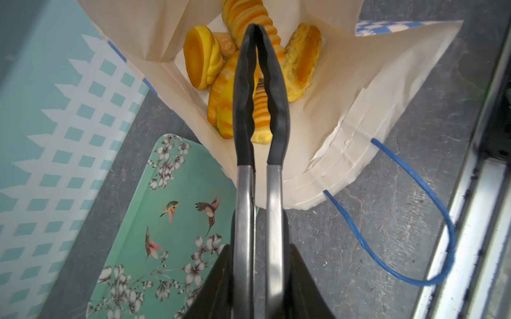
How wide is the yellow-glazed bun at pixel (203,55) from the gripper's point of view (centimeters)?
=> I'd estimate 5.2 cm.
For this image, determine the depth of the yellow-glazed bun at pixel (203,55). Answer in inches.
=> 9.8 in or so.
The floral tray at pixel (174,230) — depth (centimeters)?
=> I'd say 38.9 cm.
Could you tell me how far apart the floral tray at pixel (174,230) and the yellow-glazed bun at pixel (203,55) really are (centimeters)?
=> My estimate is 33.5 cm.
